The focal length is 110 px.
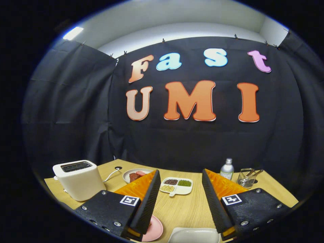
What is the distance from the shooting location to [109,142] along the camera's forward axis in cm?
108.9

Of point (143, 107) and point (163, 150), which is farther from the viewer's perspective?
point (143, 107)

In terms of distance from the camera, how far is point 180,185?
42.4 cm

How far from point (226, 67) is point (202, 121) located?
1.615 ft

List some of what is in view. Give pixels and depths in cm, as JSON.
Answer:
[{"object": "wooden table", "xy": [182, 209], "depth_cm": 26.6}]

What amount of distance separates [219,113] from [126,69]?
1.131 metres

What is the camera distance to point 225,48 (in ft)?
2.006

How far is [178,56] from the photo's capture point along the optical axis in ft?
2.629

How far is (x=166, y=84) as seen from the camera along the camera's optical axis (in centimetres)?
81.9

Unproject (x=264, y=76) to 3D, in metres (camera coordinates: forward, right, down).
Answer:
(0.467, 0.706, -0.394)

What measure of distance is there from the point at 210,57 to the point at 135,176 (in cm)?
104.3

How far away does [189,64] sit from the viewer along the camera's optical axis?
29.13 inches

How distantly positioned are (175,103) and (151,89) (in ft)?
0.902

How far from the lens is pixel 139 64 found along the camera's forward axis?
40.21 inches

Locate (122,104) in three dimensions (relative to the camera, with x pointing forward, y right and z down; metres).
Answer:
(1.078, -0.408, -0.203)

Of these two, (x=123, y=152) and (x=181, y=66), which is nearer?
(x=181, y=66)

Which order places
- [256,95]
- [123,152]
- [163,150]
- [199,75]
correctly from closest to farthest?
[256,95] → [199,75] → [163,150] → [123,152]

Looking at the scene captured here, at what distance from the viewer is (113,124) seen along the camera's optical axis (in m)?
1.129
